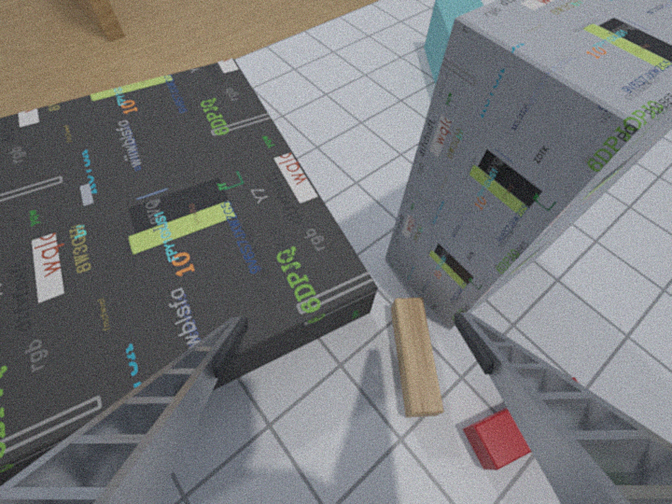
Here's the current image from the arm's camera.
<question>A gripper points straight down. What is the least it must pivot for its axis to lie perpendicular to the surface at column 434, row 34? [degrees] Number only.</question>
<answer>90</answer>
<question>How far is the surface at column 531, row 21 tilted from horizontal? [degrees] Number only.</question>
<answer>0</answer>
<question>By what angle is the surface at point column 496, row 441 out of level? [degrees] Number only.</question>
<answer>0</answer>
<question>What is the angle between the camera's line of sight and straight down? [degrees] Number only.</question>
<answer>31</answer>
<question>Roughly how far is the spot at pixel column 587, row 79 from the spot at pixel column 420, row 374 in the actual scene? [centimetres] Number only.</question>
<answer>13.7</answer>
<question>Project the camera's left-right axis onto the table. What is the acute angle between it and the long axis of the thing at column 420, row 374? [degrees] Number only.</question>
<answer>87</answer>
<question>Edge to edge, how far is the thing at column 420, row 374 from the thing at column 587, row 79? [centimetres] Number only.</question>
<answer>0.6</answer>
